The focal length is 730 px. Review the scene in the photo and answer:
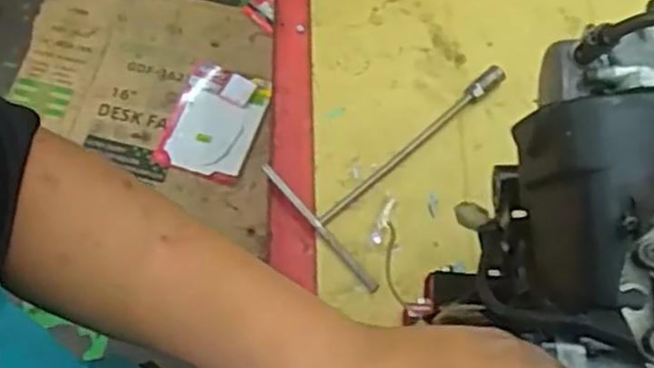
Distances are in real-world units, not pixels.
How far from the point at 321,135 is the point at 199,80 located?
0.874 metres

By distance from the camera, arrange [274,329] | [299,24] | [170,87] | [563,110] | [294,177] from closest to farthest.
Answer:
[274,329]
[563,110]
[294,177]
[299,24]
[170,87]

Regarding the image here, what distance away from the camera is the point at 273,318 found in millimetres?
359

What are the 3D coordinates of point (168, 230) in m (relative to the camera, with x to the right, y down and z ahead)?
(-0.083, 0.025, 0.377)

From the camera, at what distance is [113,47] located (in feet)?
5.824

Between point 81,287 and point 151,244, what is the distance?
0.145 feet

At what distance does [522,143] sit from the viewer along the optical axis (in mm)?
509

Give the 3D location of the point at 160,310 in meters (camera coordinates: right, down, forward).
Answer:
(-0.084, 0.064, 0.363)

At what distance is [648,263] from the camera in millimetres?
327

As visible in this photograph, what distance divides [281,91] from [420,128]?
0.565ft

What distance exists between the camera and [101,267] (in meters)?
0.371

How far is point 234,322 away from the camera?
1.178ft

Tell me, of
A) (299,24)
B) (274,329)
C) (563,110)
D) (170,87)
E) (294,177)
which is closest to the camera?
(274,329)

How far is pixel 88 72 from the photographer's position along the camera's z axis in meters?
1.747

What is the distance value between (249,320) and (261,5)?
1510 mm

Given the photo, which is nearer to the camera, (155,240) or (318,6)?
(155,240)

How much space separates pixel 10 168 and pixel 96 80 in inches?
57.24

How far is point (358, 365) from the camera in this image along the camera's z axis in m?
0.350

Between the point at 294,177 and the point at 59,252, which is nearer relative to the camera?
the point at 59,252

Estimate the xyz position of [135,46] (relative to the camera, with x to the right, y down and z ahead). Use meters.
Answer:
(-0.479, -0.345, 1.785)

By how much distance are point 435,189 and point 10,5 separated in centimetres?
137.3

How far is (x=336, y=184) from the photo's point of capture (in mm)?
843

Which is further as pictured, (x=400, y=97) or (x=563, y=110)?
(x=400, y=97)
